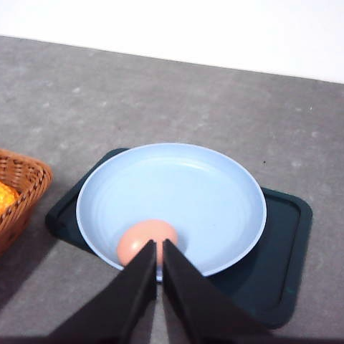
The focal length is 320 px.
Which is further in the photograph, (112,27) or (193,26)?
(112,27)

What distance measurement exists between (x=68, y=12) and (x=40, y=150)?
1.447 feet

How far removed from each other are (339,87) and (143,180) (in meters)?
0.434

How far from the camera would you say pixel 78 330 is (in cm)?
6.6

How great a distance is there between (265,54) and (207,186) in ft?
1.235

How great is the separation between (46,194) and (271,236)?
0.267m

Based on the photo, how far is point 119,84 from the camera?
63.0 cm

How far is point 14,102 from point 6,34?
0.393 metres

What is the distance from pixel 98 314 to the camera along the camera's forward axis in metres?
0.072

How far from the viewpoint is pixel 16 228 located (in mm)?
318

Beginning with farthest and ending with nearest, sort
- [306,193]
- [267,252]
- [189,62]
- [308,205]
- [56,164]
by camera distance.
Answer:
1. [189,62]
2. [56,164]
3. [306,193]
4. [308,205]
5. [267,252]

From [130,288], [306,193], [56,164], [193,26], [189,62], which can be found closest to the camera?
[130,288]

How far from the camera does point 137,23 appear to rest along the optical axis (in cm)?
69.9

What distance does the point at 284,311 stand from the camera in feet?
0.921

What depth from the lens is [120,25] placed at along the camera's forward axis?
0.716 m

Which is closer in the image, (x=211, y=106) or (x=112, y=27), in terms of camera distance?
(x=211, y=106)

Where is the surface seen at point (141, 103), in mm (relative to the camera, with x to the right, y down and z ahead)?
(-55, -121, 571)

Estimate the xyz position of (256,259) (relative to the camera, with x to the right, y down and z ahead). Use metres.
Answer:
(0.083, 0.086, 0.323)

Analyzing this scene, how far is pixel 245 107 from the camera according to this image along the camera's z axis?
55.6 cm

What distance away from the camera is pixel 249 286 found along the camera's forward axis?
0.987 feet

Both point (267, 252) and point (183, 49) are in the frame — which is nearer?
point (267, 252)

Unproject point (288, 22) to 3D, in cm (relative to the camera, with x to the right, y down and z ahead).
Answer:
(20.9, -26.9, 59.5)

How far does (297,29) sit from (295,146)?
25.7 centimetres
